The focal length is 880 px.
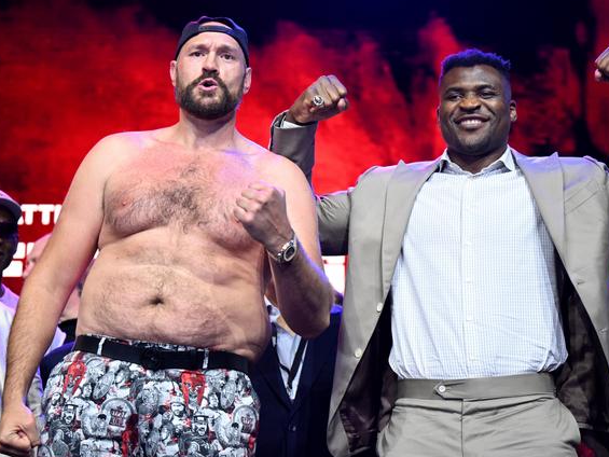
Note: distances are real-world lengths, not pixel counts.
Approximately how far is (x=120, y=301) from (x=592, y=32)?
4124 millimetres

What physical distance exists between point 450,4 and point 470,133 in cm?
291

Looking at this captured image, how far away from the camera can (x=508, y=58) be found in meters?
5.14

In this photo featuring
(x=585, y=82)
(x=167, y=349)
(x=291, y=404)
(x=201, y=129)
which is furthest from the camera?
(x=585, y=82)

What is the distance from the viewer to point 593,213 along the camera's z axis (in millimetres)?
2370

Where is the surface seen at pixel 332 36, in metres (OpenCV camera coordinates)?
(0.17, -1.18, 5.39)

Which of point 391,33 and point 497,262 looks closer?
point 497,262

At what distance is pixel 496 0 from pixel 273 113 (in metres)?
1.51

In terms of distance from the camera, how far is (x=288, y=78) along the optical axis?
5.50m

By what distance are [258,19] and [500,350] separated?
364cm

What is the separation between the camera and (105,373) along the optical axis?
202 centimetres

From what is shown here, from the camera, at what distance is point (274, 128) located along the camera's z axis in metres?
2.61

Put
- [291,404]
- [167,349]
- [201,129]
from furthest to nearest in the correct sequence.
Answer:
[291,404]
[201,129]
[167,349]

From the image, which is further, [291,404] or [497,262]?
[291,404]

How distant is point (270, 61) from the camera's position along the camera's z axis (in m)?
5.46

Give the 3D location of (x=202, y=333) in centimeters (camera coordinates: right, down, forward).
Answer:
(-24, 25, 208)

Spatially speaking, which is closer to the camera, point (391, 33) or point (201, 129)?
point (201, 129)

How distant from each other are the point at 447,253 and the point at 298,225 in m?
0.44

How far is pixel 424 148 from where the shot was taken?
544 centimetres

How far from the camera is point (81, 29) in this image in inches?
217

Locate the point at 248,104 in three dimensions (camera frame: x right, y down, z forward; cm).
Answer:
(-35, -79, 554)

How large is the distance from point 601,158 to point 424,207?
312 centimetres

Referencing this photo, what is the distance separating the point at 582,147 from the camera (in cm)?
527
